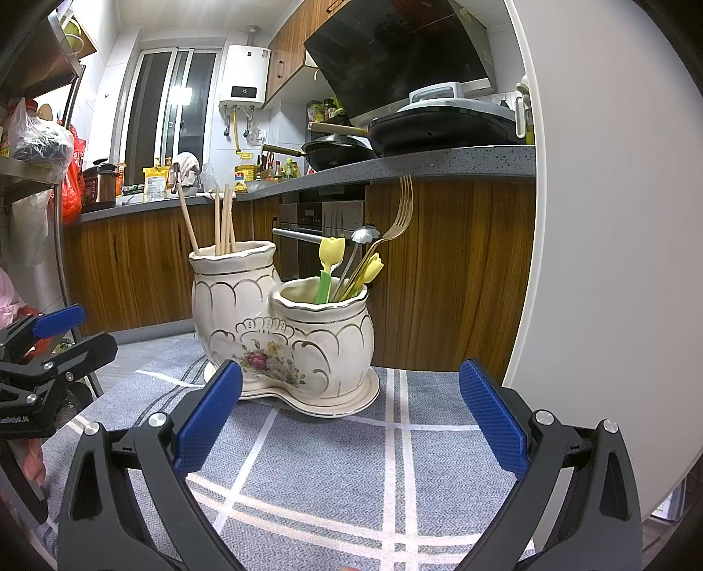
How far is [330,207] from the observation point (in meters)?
0.738

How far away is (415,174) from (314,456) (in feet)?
1.440

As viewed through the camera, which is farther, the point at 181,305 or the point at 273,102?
the point at 273,102

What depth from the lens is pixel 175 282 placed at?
4.254 feet

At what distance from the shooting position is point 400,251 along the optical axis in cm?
53.6

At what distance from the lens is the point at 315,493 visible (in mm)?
155

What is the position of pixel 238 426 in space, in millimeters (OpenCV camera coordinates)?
(-103, 130, 215)

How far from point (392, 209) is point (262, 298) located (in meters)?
0.394

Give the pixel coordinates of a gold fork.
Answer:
(402,210)

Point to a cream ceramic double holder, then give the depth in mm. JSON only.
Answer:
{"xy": [281, 334], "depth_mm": 206}

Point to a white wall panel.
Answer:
(615, 219)

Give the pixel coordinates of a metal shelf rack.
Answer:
(27,175)

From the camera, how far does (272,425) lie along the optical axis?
0.222 m

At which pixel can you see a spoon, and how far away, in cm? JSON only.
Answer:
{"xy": [365, 234], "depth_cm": 25.8}

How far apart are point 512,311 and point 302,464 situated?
1.119 ft

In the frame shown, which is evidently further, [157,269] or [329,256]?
[157,269]

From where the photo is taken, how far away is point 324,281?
0.765 ft

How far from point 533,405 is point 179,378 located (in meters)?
0.402

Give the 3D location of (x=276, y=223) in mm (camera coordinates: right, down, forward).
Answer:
(-309, -278, 1118)

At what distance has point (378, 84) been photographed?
103.2 cm

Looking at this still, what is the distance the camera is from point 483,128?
0.348 meters

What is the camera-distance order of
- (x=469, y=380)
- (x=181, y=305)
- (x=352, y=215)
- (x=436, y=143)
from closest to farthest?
(x=469, y=380), (x=436, y=143), (x=352, y=215), (x=181, y=305)
